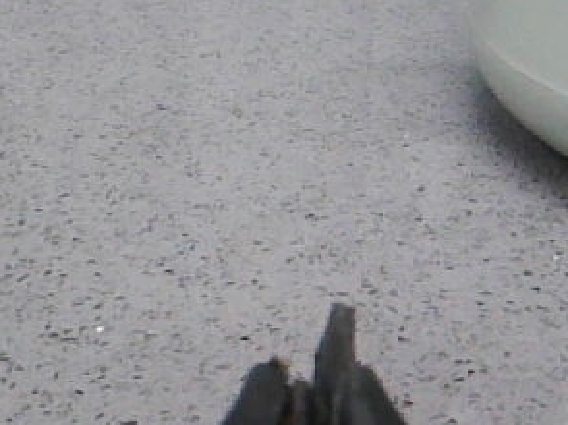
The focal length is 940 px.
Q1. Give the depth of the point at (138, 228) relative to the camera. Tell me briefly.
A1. Looking through the camera, the point at (138, 228) is about 0.283 metres away.

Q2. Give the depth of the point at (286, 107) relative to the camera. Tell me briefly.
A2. Looking through the camera, the point at (286, 107) is about 0.366 metres away.

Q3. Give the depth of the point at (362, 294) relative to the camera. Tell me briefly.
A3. Looking through the camera, the point at (362, 294) is about 0.253 metres away.

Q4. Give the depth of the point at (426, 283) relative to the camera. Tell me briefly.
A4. Looking through the camera, the point at (426, 283) is about 0.258 metres away.

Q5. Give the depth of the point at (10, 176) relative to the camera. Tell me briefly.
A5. Looking through the camera, the point at (10, 176) is about 0.311 metres away.

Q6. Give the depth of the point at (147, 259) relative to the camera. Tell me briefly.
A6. Looking through the camera, the point at (147, 259) is about 0.268 metres away.

